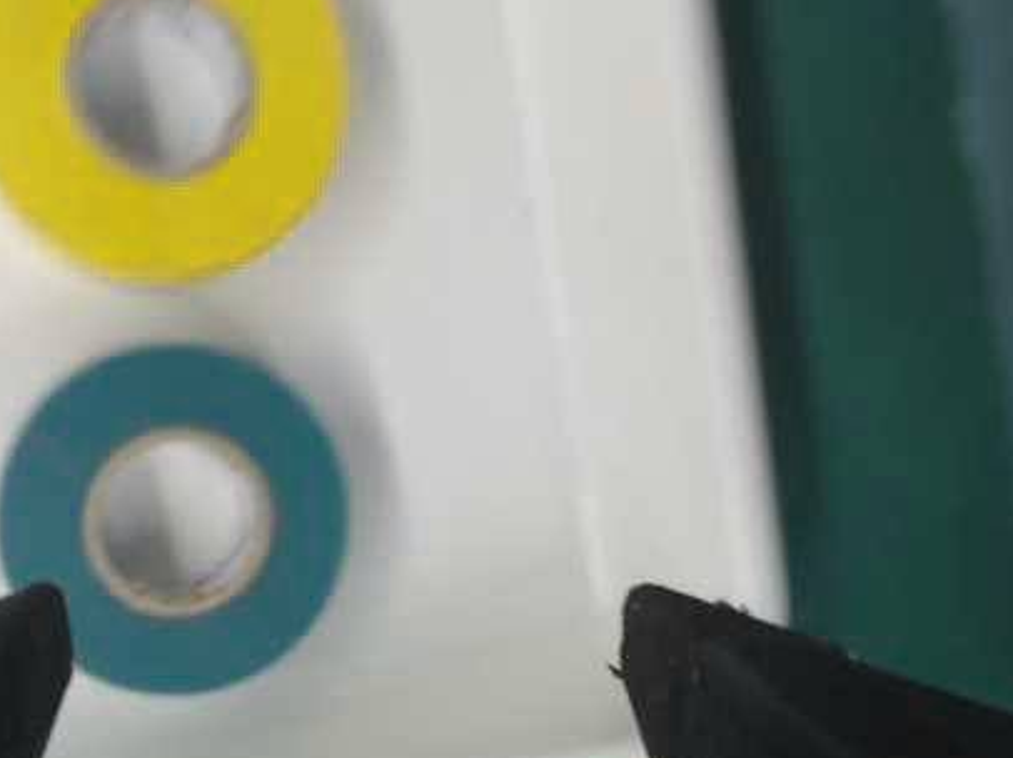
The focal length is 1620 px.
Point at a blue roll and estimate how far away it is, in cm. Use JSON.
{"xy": [143, 392], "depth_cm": 31.9}
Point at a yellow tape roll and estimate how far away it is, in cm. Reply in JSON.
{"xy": [135, 225], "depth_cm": 31.4}
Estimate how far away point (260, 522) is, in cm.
32.8
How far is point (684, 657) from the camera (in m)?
0.133
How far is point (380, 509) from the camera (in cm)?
35.4
